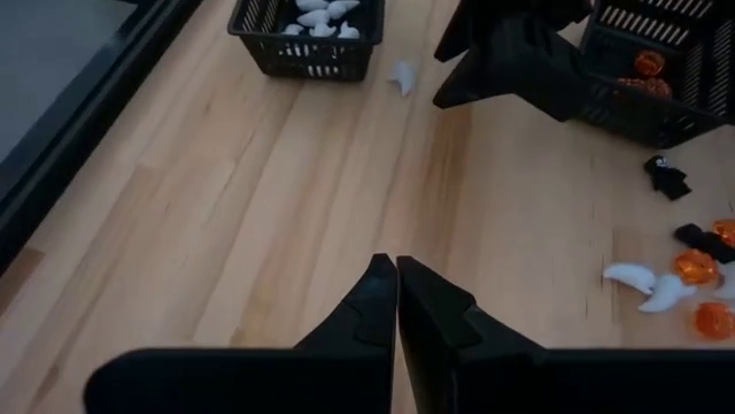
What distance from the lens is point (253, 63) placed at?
326mm

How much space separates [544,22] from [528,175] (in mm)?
121

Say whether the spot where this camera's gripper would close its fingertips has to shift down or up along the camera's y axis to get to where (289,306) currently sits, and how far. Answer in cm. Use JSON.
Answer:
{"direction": "down", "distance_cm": 4.1}

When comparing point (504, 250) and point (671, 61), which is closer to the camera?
point (504, 250)

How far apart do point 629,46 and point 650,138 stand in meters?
0.12

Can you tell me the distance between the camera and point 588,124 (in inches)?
12.03

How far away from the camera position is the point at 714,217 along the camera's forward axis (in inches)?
10.60

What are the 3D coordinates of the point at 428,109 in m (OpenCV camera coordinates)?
(0.049, -0.083, 0.308)

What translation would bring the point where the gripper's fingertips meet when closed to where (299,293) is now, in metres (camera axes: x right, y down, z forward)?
(-0.055, 0.034, 0.126)

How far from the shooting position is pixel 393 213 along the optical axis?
0.26 meters

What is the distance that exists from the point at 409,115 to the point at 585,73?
14.5 cm

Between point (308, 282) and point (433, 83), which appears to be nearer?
point (308, 282)

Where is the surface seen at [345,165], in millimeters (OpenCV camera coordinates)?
(-19, -34, 281)

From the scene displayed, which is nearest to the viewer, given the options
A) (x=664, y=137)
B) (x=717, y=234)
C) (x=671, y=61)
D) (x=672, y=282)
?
(x=672, y=282)

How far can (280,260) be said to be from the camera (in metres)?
0.24

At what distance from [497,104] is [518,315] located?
0.18 m

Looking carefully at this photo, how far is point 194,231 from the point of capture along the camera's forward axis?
0.25m

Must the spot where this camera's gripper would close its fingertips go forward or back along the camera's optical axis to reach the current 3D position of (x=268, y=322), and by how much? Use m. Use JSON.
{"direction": "forward", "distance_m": 0.117}

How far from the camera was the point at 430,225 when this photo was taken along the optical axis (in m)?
0.26

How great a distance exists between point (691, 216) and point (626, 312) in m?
0.10

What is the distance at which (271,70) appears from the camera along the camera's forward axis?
0.31m

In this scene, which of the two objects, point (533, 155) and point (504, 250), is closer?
point (504, 250)

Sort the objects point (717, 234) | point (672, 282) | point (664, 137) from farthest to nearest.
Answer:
point (664, 137) → point (717, 234) → point (672, 282)

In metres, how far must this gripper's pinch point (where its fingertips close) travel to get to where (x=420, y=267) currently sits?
0.01

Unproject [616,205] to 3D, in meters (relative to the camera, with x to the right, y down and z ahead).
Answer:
(0.181, -0.004, 0.271)

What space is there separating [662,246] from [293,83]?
0.31 metres

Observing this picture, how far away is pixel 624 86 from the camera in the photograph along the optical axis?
257mm
